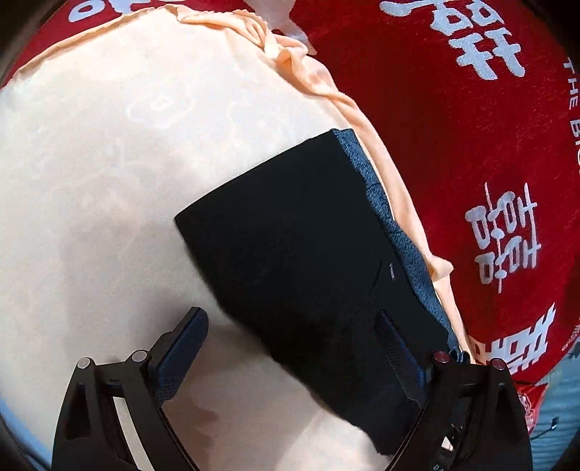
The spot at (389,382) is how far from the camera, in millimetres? It's 165mm away.
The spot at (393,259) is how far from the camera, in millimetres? It's 211mm away.
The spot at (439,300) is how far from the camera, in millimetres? It's 314mm away.
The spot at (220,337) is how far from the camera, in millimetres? It's 116mm away.
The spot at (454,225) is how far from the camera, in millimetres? It's 261mm away.
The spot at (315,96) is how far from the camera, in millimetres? It's 208mm away.
